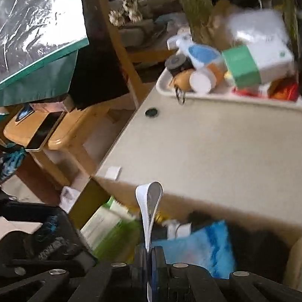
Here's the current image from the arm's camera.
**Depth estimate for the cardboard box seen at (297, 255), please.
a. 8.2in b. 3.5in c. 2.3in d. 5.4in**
a. 8.2in

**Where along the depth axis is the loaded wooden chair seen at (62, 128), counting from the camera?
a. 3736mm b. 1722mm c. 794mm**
c. 794mm

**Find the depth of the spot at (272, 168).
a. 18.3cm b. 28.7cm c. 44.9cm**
c. 44.9cm

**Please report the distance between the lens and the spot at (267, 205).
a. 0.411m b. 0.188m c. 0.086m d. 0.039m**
a. 0.411m

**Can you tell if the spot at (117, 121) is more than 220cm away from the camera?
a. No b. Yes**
a. No

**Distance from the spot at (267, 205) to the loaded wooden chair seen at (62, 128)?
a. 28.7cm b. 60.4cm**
b. 60.4cm

